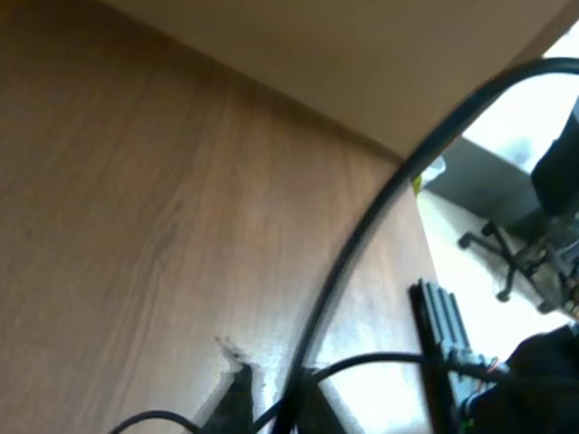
For point (196, 119) and point (328, 433), whose distance to the camera is larger?
Answer: point (196, 119)
For point (497, 337) and point (136, 132), whose distance to the camera is larger?
Answer: point (497, 337)
For point (190, 65) and point (109, 224), whose distance to the camera is larger?
Answer: point (190, 65)
I want to know how far point (364, 358) is from the camera. [cm] Leave out the unit.
Answer: 50.9
